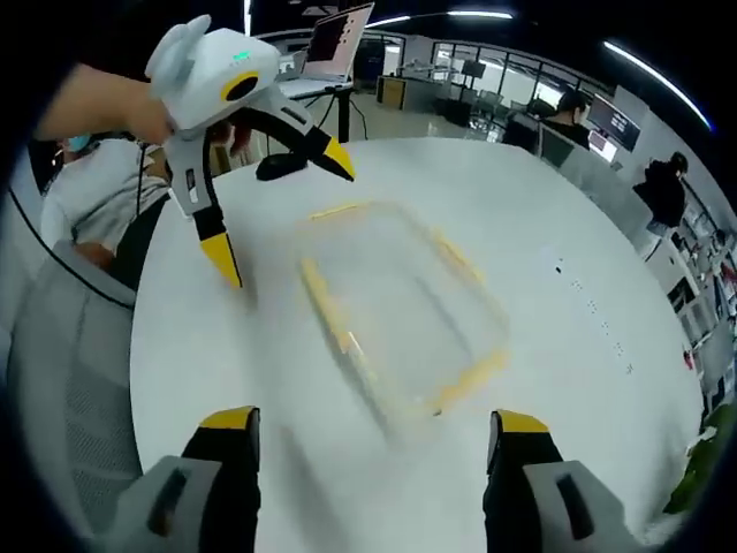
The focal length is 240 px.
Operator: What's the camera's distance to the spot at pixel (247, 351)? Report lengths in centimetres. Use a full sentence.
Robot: The distance between the lens and the spot at pixel (247, 351) is 20.1 cm.
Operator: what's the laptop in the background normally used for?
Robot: computer work
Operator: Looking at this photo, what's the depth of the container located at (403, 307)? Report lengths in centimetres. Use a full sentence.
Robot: The distance between the lens and the container located at (403, 307) is 23.9 cm.
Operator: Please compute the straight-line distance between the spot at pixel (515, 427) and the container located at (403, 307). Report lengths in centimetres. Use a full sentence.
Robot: The distance separating the spot at pixel (515, 427) and the container located at (403, 307) is roughly 16.9 cm.
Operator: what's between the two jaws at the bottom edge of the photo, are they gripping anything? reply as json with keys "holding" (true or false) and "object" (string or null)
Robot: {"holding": false, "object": null}
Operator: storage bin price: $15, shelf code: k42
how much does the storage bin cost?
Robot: $15
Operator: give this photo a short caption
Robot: handheld gripper over a white table in an office
